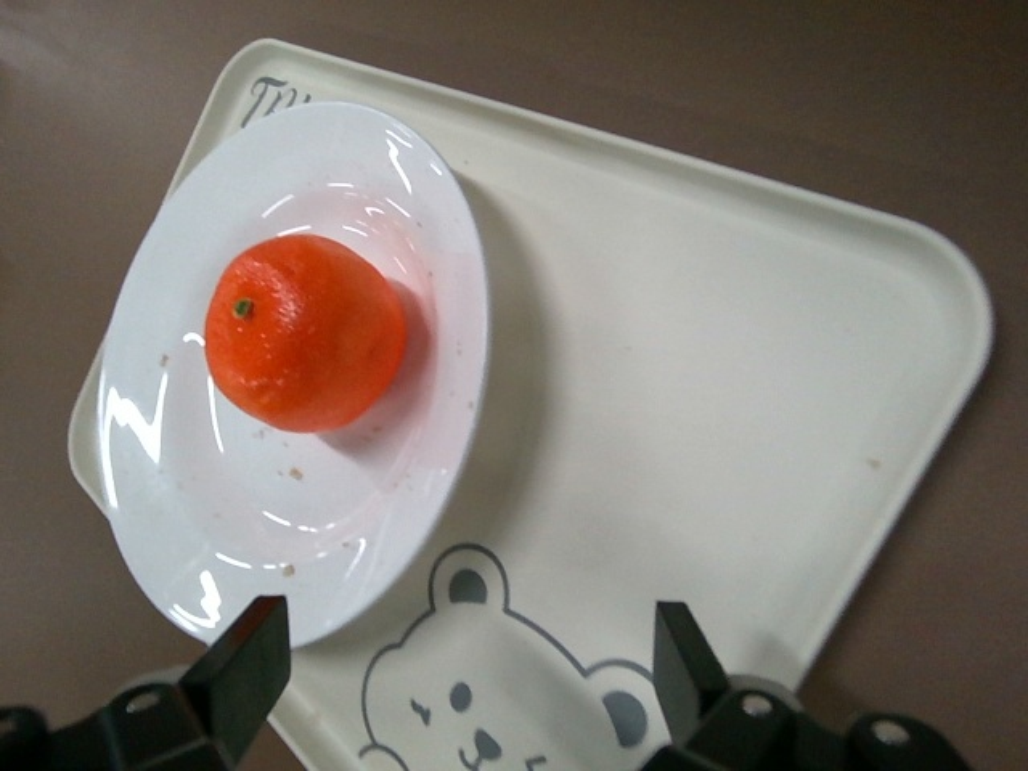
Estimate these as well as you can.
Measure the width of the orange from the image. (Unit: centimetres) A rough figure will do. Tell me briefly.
roughly 7 cm

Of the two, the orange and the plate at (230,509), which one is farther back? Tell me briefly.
Probably the plate.

